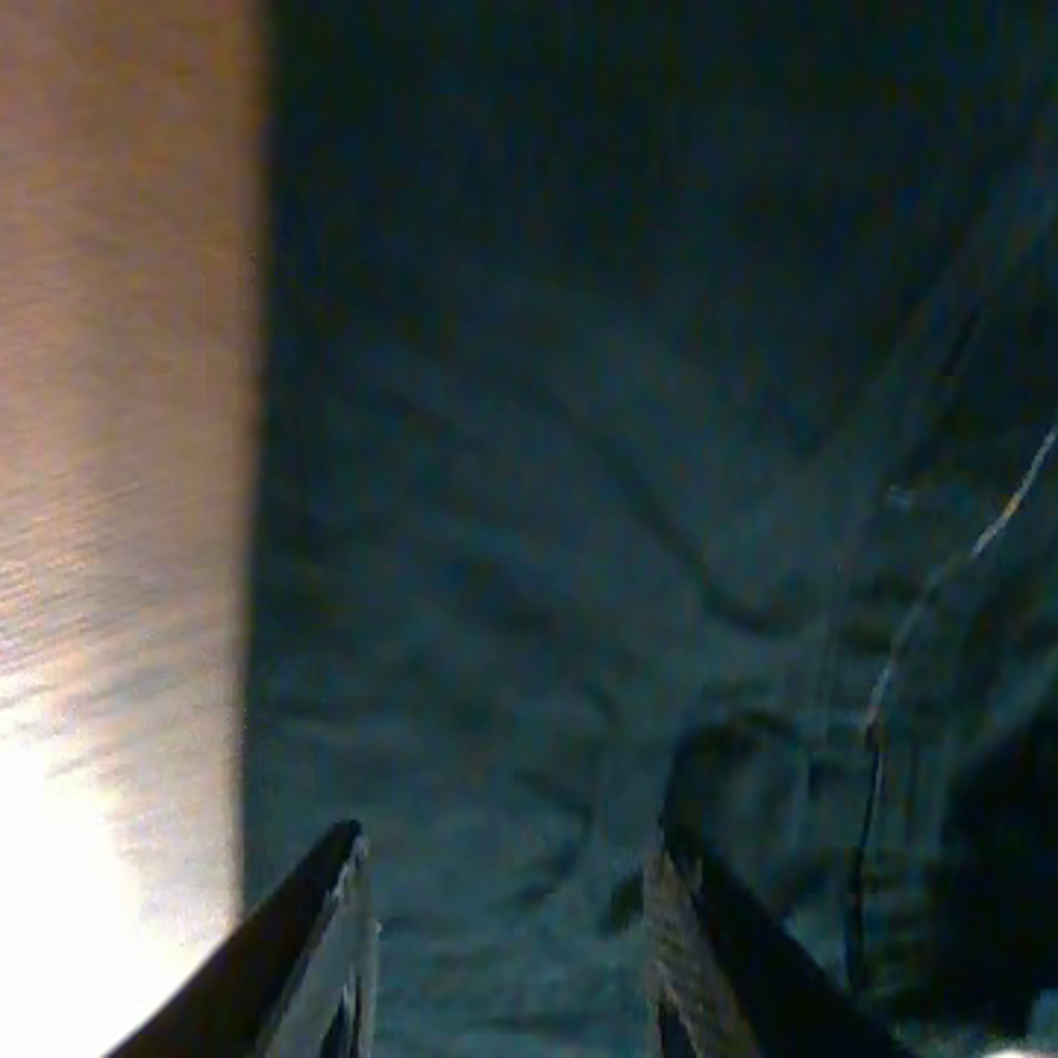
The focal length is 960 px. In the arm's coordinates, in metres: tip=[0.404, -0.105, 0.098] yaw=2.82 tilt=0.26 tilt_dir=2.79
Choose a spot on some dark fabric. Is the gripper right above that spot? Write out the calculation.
Dark fabric: pixel (727, 260)
Where the gripper would land: (378, 477)
Error right in the picture ~ 0.066 m
Error up in the picture ~ 0.039 m
Picture right, in the arm's axes = (cos(yaw), sin(yaw)) = (cos(2.82), sin(2.82)) = (-0.949, 0.316)
Picture up, in the arm's axes = (-sin(yaw), cos(yaw)) = (-0.316, -0.949)
Move = error right * picture right + error up * picture up = 0.066 * (-0.949, 0.316) + 0.039 * (-0.316, -0.949) = (-0.075, -0.016) m
New position = tip + move = (0.404, -0.105) + (-0.075, -0.016) = (0.329, -0.121) m
Distance to move = sqrt((-0.075)**2 + (-0.016)**2) = 0.077 m
Lined up (within 0.02 m)? 0.077 >= 0.02, so no
